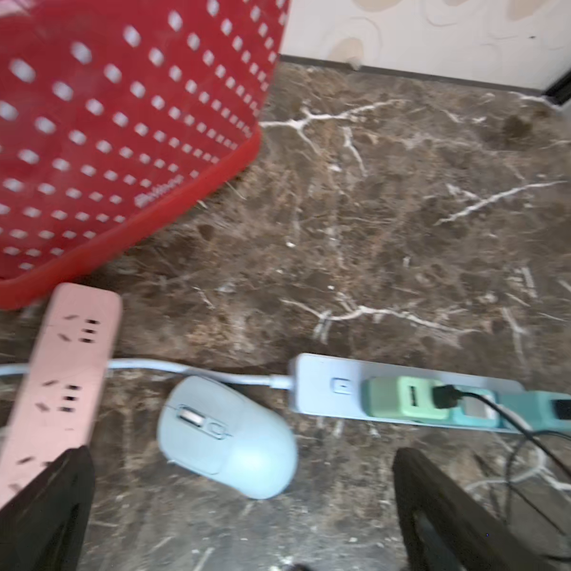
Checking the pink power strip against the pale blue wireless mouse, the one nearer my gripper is the pale blue wireless mouse.
